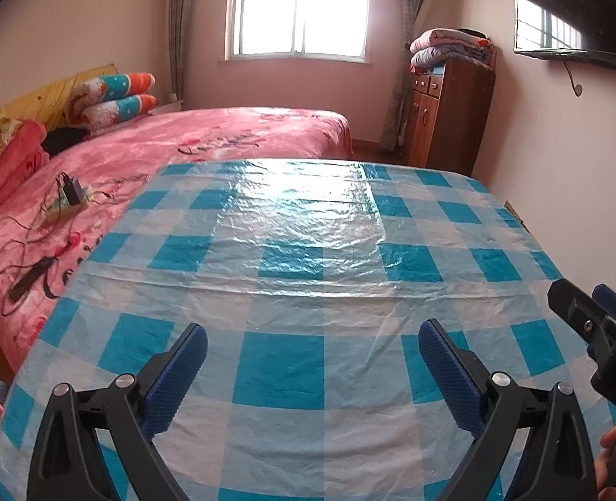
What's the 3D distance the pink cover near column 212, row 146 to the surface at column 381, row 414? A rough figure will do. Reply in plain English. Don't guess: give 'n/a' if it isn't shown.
The distance is about 88cm.

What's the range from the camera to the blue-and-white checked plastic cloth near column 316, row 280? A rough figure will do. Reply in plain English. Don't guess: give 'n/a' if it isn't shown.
23cm, roughly.

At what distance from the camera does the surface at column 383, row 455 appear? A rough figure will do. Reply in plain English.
Approximately 11cm.

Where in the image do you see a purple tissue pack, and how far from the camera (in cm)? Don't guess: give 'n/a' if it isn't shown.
n/a

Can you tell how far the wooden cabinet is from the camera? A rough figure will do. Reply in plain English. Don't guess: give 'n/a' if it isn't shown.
It's roughly 116cm from the lens.

